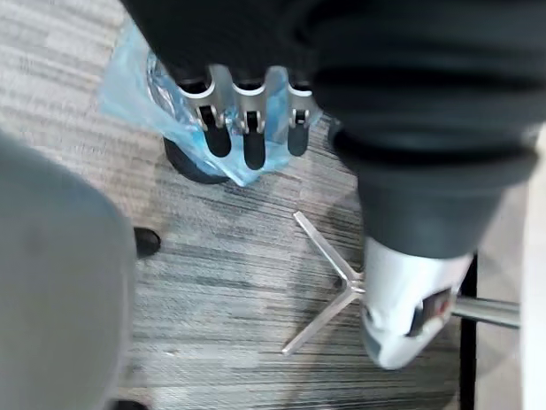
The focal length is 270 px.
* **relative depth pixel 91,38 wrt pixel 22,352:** 0.41 meters
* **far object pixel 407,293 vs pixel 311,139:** Pixel 311,139
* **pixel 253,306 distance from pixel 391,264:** 0.57 meters
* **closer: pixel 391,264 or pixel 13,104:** Pixel 391,264
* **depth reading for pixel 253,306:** 0.60 meters
